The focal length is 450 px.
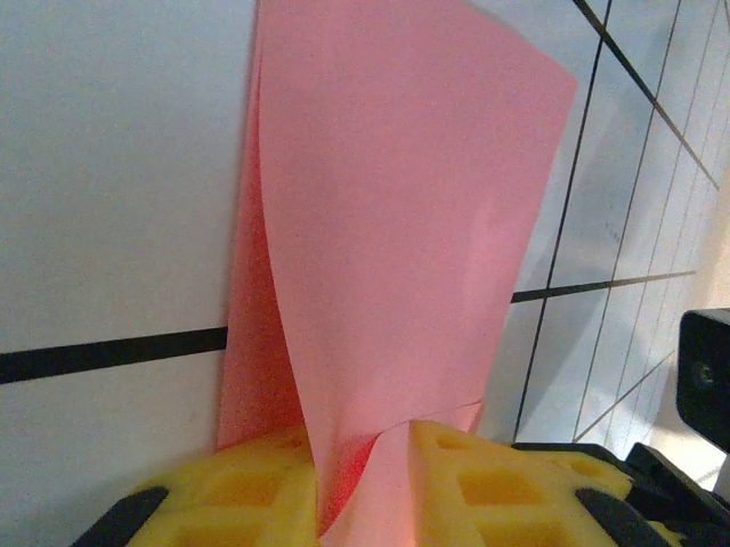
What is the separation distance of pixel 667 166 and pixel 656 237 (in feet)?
0.17

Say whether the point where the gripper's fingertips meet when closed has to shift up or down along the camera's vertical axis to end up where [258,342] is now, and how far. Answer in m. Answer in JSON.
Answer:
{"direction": "up", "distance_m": 0.022}

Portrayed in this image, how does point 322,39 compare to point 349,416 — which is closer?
point 322,39

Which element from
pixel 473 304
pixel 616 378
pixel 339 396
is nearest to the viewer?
pixel 339 396

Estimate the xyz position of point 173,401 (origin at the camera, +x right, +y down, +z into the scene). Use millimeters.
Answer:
(-30, 20, 72)

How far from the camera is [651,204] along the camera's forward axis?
288mm

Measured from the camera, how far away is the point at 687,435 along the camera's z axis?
1.993ft

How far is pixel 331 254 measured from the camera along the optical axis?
0.09 meters

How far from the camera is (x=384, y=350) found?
4.21 inches

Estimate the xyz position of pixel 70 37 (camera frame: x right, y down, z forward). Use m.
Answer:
(-0.034, -0.028, 0.052)

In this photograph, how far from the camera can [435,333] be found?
0.12 metres

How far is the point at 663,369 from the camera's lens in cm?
52.5

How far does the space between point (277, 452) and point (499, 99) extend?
10.5 cm

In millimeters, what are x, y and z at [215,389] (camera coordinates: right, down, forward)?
(-25, 19, 77)

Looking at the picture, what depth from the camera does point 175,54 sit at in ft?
0.20

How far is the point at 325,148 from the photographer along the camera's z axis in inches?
3.25

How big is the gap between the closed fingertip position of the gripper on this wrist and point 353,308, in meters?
0.03

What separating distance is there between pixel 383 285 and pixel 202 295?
0.04 meters

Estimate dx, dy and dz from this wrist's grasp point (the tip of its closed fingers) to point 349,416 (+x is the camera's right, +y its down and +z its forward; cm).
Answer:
(-0.4, -0.3, 0.7)

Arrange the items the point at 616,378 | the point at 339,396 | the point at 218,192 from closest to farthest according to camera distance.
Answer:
1. the point at 218,192
2. the point at 339,396
3. the point at 616,378

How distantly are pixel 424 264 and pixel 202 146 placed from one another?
6.3cm

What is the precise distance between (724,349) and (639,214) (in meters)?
0.14

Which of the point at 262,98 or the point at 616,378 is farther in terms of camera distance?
the point at 616,378

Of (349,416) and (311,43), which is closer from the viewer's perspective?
(311,43)

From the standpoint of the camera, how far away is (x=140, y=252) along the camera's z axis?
2.47 inches

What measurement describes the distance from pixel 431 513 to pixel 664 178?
12.55 inches

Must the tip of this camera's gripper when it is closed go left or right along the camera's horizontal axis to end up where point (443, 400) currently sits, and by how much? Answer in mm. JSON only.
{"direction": "right", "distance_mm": 23}
